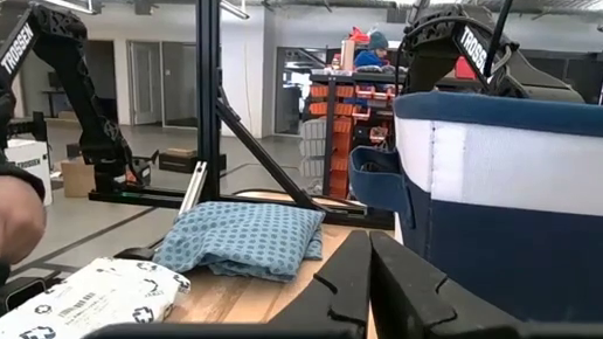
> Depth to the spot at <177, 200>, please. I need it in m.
0.832 m
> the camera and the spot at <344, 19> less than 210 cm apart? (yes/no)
no
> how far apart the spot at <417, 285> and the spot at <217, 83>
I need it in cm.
73.4 cm
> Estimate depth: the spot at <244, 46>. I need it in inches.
191.3 in
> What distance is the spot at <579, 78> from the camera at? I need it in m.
3.436 m
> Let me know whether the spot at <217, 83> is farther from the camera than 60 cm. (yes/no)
yes
